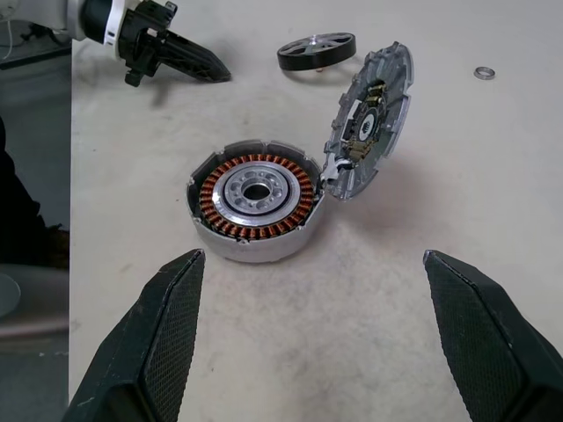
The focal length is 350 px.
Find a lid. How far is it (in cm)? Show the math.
Pixel: (368, 122)
Edges: (340, 200), (396, 42)
Size in pixels = sqrt((396 - 340)**2 + (200 - 42)**2) = 168 px
Real size ~ 8.6 cm
Distance from the camera = focal length * real size / size in pixels = 350 * 8.6 / 168 = 17.9 cm
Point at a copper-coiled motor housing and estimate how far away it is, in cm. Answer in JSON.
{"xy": [247, 228], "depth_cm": 21.3}
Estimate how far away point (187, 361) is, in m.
0.09
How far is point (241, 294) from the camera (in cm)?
20.8
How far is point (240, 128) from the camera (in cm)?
31.0
